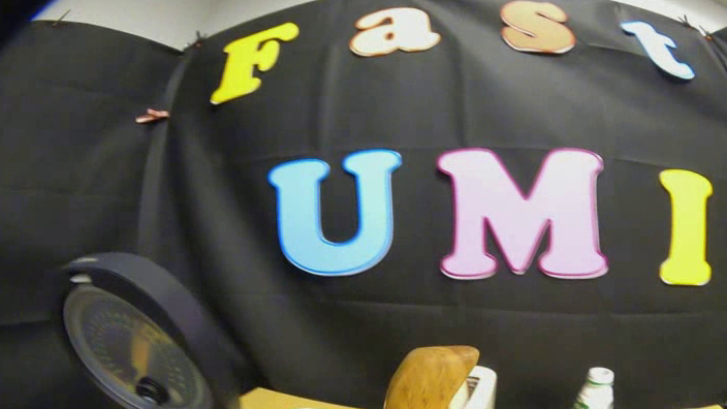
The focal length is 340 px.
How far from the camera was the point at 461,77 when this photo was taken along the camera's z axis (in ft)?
2.529

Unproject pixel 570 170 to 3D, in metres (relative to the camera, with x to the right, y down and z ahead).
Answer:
(0.452, -0.110, 0.641)

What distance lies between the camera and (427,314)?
66.8 centimetres

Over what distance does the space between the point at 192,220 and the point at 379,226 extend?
476 mm

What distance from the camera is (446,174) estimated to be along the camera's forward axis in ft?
2.381

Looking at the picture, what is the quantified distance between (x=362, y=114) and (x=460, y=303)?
22.22 inches

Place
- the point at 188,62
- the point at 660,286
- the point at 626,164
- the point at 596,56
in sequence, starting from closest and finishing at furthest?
the point at 660,286, the point at 626,164, the point at 596,56, the point at 188,62

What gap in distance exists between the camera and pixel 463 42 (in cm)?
79.6

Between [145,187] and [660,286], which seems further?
[145,187]

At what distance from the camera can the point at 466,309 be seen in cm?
64.5

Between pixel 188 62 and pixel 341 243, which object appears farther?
pixel 188 62

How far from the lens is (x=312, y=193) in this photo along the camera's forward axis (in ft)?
2.629

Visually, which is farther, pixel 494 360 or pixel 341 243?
pixel 341 243

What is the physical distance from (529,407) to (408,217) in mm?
573

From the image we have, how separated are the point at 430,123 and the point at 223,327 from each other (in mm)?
750

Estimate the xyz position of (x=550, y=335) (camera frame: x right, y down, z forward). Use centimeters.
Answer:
(40.0, 30.0, 57.3)

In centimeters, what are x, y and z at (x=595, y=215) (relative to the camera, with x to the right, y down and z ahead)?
(50.0, -0.1, 60.2)

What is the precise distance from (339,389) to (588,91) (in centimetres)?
106.5

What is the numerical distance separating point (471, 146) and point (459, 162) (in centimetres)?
5.5

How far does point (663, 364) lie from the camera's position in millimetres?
455

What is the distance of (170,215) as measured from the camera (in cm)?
77.1

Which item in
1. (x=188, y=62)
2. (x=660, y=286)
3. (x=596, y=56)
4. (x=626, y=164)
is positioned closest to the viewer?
(x=660, y=286)

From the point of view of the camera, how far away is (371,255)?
2.393 ft
